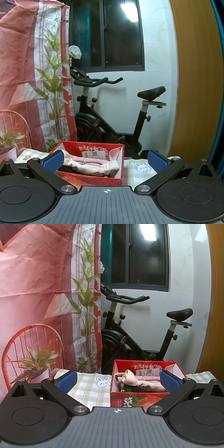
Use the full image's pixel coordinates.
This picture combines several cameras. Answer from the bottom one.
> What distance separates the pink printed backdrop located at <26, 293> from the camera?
~44.3 cm
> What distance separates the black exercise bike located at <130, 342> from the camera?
~125.6 cm
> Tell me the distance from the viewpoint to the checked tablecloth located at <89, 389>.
~57.4 cm
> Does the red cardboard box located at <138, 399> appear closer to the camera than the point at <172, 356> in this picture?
yep
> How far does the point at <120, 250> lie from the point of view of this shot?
~143.6 cm
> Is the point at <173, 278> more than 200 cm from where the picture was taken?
nope
